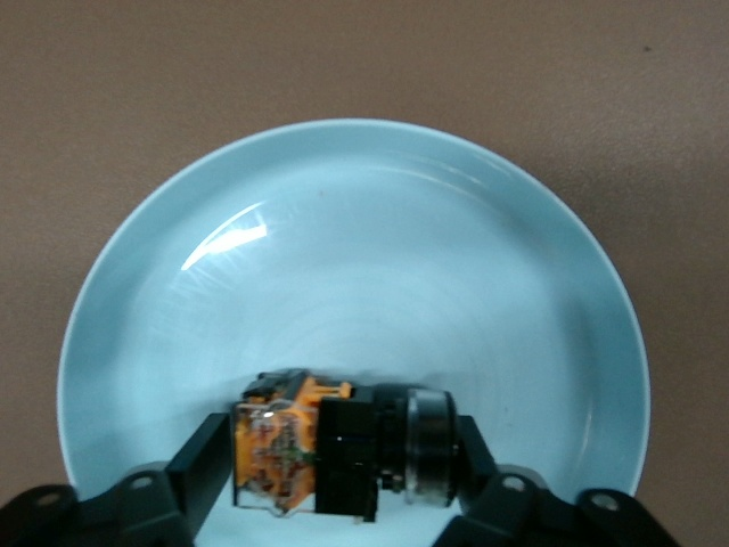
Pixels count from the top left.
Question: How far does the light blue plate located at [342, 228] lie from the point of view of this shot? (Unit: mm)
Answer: It's 143 mm away.

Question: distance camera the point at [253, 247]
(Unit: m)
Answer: The point at [253, 247] sits about 0.144 m away.

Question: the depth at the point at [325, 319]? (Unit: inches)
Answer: The depth is 5.9 in.

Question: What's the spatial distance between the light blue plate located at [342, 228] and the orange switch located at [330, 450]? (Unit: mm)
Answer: ~68 mm

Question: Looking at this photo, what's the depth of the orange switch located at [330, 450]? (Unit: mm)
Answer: Roughly 127 mm from the viewpoint.

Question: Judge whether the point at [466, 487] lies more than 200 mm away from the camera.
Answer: No

